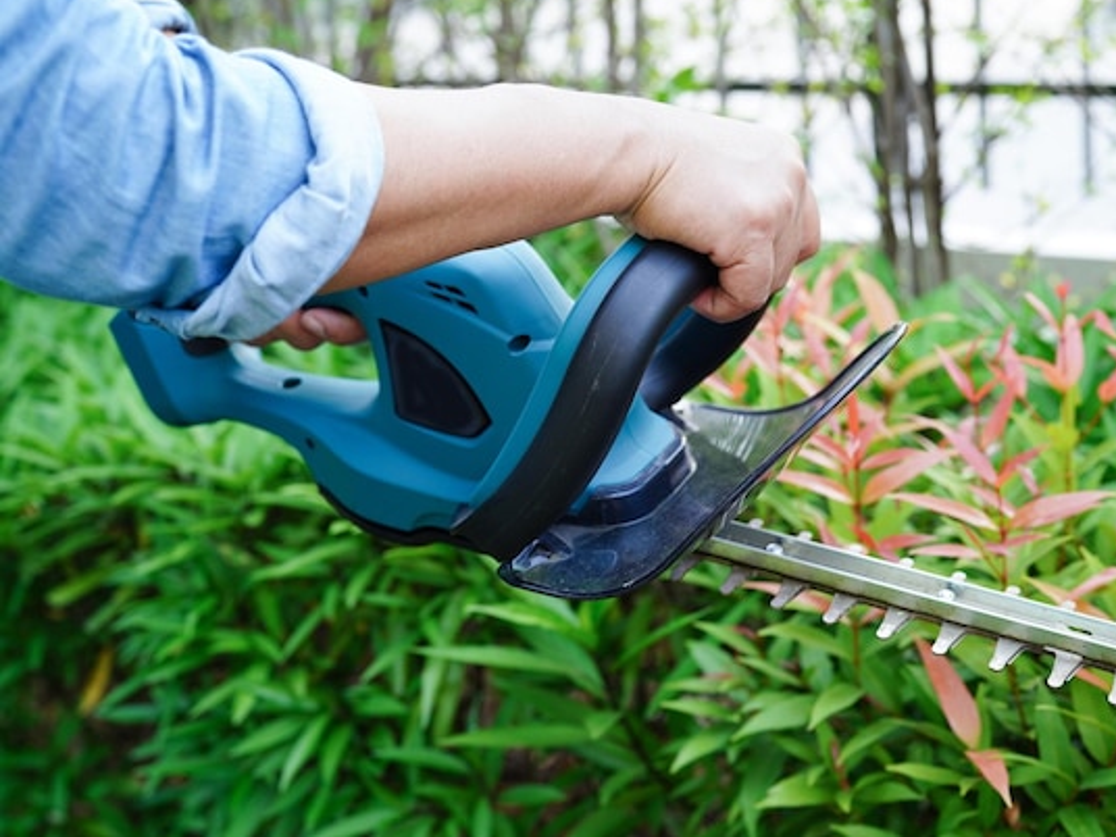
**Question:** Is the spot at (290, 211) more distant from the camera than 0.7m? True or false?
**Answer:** true

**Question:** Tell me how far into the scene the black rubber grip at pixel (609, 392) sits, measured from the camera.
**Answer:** about 1.126m

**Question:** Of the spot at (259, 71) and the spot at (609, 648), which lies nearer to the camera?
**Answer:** the spot at (259, 71)

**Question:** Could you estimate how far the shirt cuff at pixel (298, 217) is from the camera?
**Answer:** about 1.025m

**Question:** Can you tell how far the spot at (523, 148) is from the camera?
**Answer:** about 1.080m

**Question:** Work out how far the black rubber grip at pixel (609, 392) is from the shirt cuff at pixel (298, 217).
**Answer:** about 0.188m

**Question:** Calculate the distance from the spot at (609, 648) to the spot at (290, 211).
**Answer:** about 0.637m

